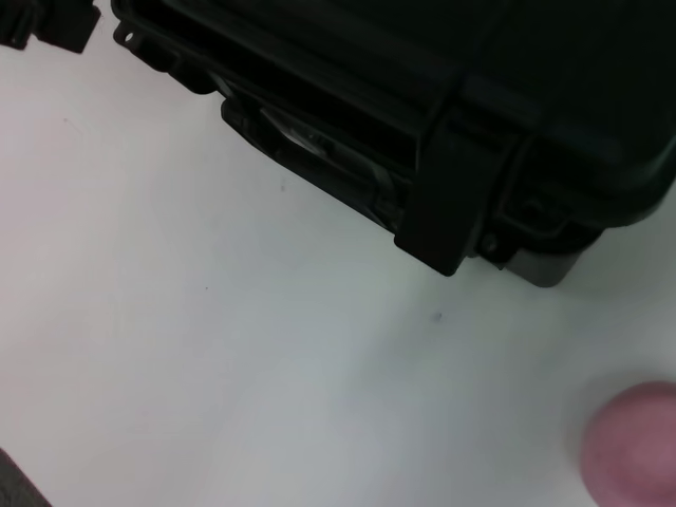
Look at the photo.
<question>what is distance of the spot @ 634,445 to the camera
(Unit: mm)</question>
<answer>281</answer>
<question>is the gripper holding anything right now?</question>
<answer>nothing that can be seen</answer>
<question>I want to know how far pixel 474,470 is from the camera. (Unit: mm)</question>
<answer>316</answer>
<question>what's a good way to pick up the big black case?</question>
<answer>lift it by its handle</answer>
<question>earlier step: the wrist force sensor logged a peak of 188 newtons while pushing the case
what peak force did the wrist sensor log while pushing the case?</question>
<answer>it logged a peak of 188 newtons.</answer>
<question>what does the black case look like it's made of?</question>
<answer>it looks like hard molded plastic.</answer>
